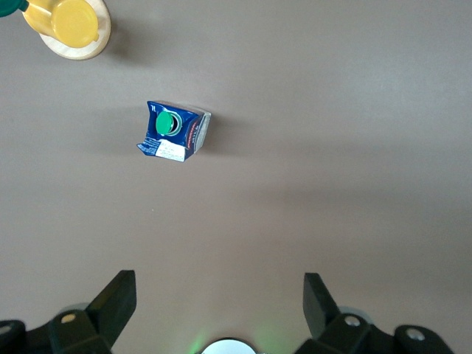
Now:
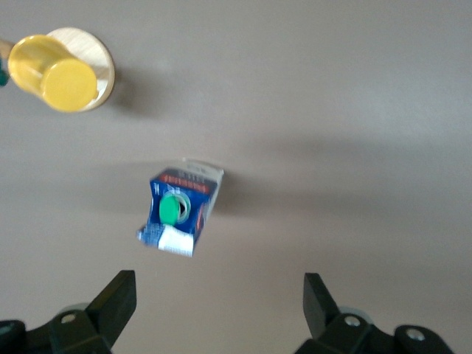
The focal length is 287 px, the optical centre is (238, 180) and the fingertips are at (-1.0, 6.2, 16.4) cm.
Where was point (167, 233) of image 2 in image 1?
[163, 145]
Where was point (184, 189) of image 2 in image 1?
[176, 109]
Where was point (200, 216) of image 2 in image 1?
[191, 137]
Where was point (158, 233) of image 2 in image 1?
[155, 145]
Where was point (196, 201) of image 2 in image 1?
[186, 118]
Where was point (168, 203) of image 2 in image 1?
[163, 117]
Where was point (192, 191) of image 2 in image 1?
[182, 111]
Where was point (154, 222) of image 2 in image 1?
[152, 136]
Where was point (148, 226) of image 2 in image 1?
[147, 139]
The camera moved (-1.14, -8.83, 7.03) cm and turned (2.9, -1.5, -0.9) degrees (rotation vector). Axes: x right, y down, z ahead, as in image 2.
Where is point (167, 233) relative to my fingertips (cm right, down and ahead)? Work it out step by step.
Match in image 1: (163, 145)
Lens distortion: small
Corrected for the turn = (163, 145) rotated by (-2.9, 1.5, 0.9) degrees = (172, 159)
Disparity in y = 159 - 233 = -74 px
Pixels from centre = 159 - 180 = -21 px
Depth = (focal length * move down - pixels from centre * move ahead) / disparity = (287 * (-8.83) - (-21) * 7.03) / (-74) = (-2534.21 - (-147.63)) / (-74) = -2386.58 / (-74) = 32.3 cm
Right of the camera = (x - centre x) * depth / focal length = (167 - 238) * 32.3 / 287 = -8.0 cm
Down from the camera = (y - centre y) * depth / focal length = (233 - 180) * 32.3 / 287 = 6.0 cm
Offset = (right, down, depth) - fingertips = (-8.0, 6.0, 32.3) - (-1.0, 6.2, 16.4) = (-7.0, -0.2, 15.9) cm
Between the fingers? no
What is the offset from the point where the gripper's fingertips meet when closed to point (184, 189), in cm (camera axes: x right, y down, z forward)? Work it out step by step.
Match in image 1: (176, 109)
Lens distortion: small
Corrected for the turn = (176, 109) rotated by (-2.9, 1.5, 0.9) degrees = (185, 124)
Disparity in y = 124 - 189 = -65 px
Pixels from centre = 124 - 180 = -56 px
Depth = (focal length * move down - pixels from centre * move ahead) / disparity = (287 * (-8.83) - (-56) * 7.03) / (-65) = (-2534.21 - (-393.68)) / (-65) = -2140.53 / (-65) = 32.9 cm
Right of the camera = (x - centre x) * depth / focal length = (184 - 238) * 32.9 / 287 = -6.2 cm
Down from the camera = (y - centre y) * depth / focal length = (189 - 180) * 32.9 / 287 = 1.0 cm
Offset = (right, down, depth) - fingertips = (-6.2, 1.0, 32.9) - (-1.0, 6.2, 16.4) = (-5.2, -5.2, 16.5) cm
Between the fingers? no
